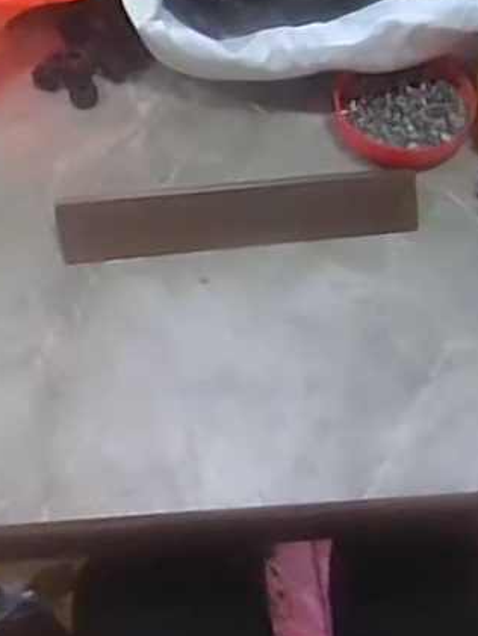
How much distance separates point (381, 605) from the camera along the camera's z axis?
699mm

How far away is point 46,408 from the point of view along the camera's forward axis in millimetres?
504

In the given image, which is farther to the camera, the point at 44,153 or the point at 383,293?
the point at 44,153

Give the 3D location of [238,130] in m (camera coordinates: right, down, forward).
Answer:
(0.000, -0.127, 0.607)

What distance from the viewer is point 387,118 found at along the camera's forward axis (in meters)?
0.595

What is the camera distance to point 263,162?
58.8 cm

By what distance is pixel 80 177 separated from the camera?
58.7cm

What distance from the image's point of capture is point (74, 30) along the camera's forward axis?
0.644 metres

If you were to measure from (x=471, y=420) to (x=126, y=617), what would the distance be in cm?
74.8

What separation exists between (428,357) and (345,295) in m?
0.061

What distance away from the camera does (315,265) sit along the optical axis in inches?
21.69

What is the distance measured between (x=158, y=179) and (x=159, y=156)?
0.019 metres

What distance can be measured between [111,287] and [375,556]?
12.15 inches

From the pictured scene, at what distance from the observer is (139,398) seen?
502 mm

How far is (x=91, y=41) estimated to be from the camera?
0.636 m

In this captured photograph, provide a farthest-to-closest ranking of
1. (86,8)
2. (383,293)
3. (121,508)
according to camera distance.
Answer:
(86,8), (383,293), (121,508)

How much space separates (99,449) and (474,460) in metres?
0.203

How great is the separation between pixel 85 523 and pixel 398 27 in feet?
1.133

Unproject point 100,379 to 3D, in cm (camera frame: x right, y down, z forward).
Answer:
(-7.7, 3.5, 50.9)

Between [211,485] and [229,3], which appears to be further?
[229,3]

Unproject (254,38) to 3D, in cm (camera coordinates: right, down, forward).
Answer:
(1.1, -18.2, 57.9)

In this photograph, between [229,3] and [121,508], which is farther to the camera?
[229,3]

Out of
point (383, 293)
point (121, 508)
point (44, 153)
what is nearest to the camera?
point (121, 508)
